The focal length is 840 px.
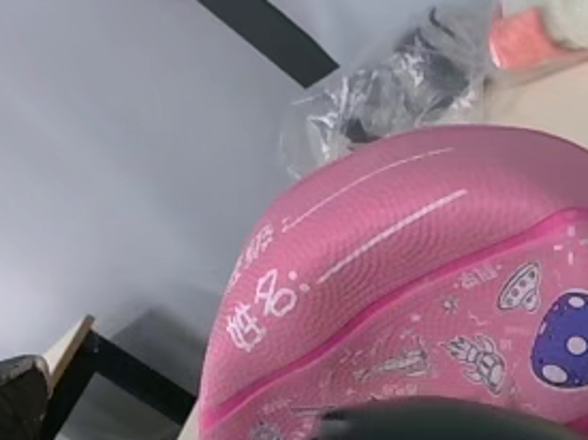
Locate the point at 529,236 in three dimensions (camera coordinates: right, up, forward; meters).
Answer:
(0.061, -0.005, 0.222)

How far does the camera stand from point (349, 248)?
0.24m

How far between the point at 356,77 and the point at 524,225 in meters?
0.50

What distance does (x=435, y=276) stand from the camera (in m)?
0.24

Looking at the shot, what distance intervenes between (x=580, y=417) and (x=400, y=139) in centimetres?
10.1

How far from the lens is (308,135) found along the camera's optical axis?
733 mm

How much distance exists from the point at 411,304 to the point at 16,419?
0.17 m

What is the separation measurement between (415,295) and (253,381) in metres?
0.06

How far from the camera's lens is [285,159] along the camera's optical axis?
75.3 centimetres

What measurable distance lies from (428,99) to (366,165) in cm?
43.8

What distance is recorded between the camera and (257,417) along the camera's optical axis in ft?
0.87

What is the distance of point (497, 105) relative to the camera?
2.160 ft

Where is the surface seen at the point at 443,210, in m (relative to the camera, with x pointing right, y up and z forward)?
(0.040, 0.002, 0.229)

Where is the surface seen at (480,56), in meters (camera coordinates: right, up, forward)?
(0.142, 0.123, 0.673)

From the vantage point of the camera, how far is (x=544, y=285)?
219 mm

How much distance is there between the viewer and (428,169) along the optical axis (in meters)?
0.24

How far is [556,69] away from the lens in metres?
0.59
